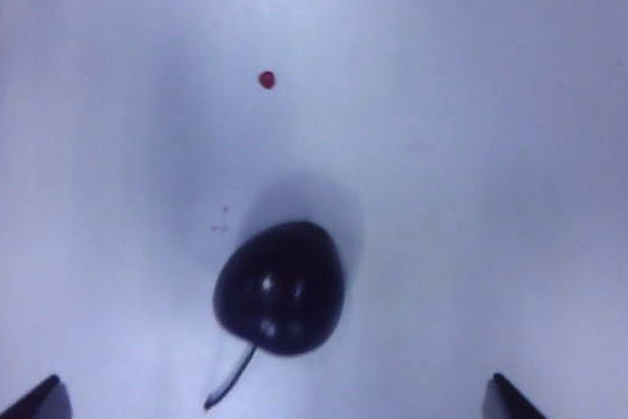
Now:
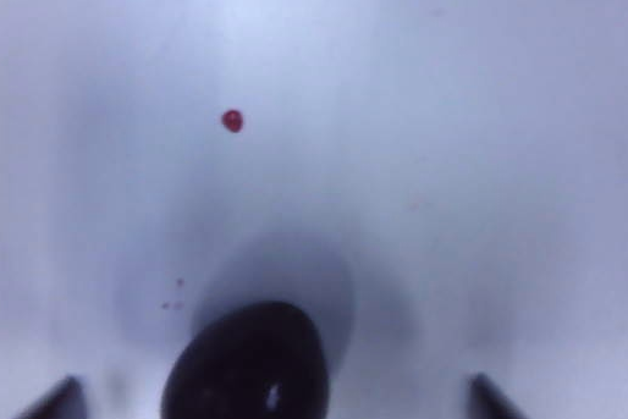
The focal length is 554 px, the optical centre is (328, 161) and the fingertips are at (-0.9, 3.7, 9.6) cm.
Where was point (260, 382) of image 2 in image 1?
[290, 278]
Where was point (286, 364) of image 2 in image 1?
[310, 266]
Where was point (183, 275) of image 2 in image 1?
[228, 204]
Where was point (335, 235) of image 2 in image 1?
[347, 183]
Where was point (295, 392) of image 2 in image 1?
[317, 288]
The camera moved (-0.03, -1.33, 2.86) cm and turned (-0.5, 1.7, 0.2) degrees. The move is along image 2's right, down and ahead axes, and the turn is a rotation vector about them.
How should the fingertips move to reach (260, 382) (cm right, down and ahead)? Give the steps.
In image 1: (290, 278)
Lens distortion: small
Corrected for the turn = (290, 278) rotated by (0.5, -1.7, -0.2) degrees = (274, 273)
Parallax in y = 273 - 382 = -109 px
Pixels from centre = 273 - 161 = 112 px
Depth = (focal length × move down - pixels from centre × move ahead) / parallax = (554 × (-1.33) - 112 × 2.86) / (-109) = (-736.82 - 320.32) / (-109) = -1057.14 / (-109) = 9.7 cm
Right of the camera = (x - centre x) × depth / focal length = (260 - 328) × 9.7 / 554 = -1.2 cm
Down from the camera = (y - centre y) × depth / focal length = (382 - 161) × 9.7 / 554 = 3.9 cm
From the fingertips = (right, down, depth) - fingertips = (-1.2, 3.9, 9.7) - (-0.9, 3.7, 9.6) = (-0.3, 0.2, 0.1) cm
Between the fingers? yes
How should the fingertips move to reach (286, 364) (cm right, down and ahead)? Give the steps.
In image 1: (310, 266)
Lens distortion: small
Corrected for the turn = (310, 266) rotated by (0.5, -1.7, -0.2) degrees = (294, 261)
Parallax in y = 261 - 364 = -103 px
Pixels from centre = 261 - 161 = 100 px
Depth = (focal length × move down - pixels from centre × move ahead) / parallax = (554 × (-1.33) - 100 × 2.86) / (-103) = (-736.82 - 286) / (-103) = -1022.82 / (-103) = 9.9 cm
Right of the camera = (x - centre x) × depth / focal length = (286 - 328) × 9.9 / 554 = -0.8 cm
Down from the camera = (y - centre y) × depth / focal length = (364 - 161) × 9.9 / 554 = 3.6 cm
From the fingertips = (right, down, depth) - fingertips = (-0.8, 3.6, 9.9) - (-0.9, 3.7, 9.6) = (0.1, -0.1, 0.3) cm
Between the fingers? yes
